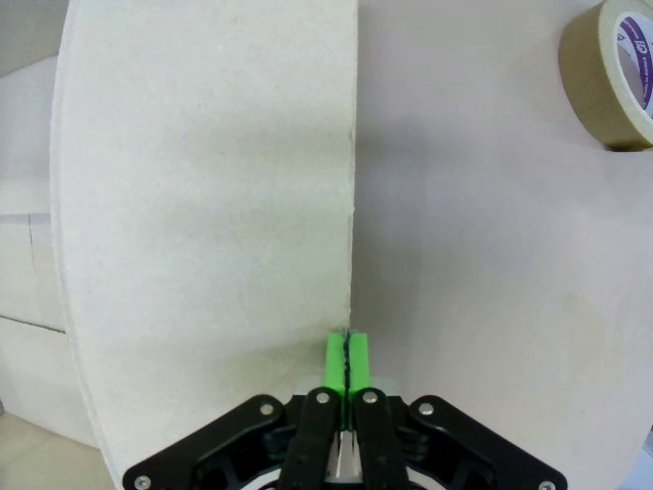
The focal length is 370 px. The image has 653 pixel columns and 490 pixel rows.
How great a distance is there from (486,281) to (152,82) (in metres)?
0.216

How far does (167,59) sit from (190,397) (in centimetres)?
13.2

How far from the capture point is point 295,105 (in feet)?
0.392

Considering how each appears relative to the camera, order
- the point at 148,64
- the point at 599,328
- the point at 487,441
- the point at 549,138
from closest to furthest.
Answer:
the point at 487,441, the point at 148,64, the point at 549,138, the point at 599,328

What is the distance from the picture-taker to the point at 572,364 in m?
0.233

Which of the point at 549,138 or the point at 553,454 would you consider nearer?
the point at 549,138

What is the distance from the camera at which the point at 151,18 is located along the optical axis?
10.2 centimetres

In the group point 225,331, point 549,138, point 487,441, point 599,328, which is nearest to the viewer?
point 487,441

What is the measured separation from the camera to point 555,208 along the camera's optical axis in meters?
0.212

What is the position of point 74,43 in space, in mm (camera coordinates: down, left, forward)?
(-85, 102, 104)

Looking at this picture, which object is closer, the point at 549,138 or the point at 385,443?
the point at 385,443

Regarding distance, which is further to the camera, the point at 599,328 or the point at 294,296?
the point at 599,328

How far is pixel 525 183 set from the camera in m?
0.210

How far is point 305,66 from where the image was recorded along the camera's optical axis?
11.7 centimetres

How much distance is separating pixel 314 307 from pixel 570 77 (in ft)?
0.731

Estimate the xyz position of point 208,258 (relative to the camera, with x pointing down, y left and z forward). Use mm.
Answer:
(2, 43, 127)

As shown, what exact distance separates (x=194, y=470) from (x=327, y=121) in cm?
11.5

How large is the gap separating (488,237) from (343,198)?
131 mm

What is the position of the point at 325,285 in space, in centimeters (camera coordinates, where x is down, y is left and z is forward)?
(1.2, 0.0, 13.7)

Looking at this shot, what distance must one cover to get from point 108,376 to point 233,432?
80 millimetres

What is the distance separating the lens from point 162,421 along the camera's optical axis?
138 millimetres

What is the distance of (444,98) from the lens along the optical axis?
20.2cm

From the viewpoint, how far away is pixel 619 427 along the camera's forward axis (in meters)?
0.246
